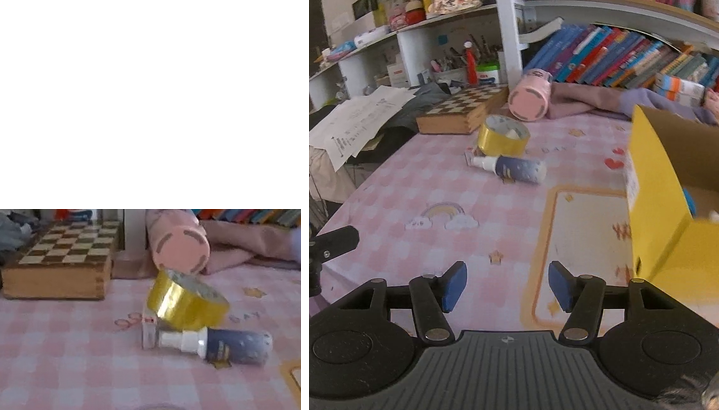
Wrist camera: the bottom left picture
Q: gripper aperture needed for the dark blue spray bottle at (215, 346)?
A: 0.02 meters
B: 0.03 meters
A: B
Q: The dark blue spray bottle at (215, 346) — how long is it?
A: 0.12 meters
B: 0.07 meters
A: A
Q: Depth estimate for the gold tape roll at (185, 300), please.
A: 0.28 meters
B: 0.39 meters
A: B
